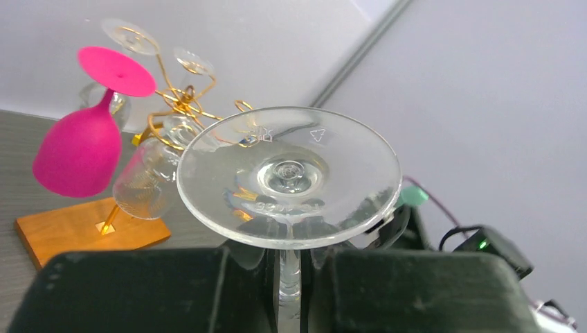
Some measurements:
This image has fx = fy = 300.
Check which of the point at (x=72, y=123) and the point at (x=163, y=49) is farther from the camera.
the point at (x=163, y=49)
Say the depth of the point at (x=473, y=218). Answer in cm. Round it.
76 centimetres
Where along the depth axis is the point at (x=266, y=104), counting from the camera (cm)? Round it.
98 centimetres
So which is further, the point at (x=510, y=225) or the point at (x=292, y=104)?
the point at (x=292, y=104)
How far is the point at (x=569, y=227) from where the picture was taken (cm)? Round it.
64 centimetres
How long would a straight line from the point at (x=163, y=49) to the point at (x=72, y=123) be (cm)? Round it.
41 centimetres
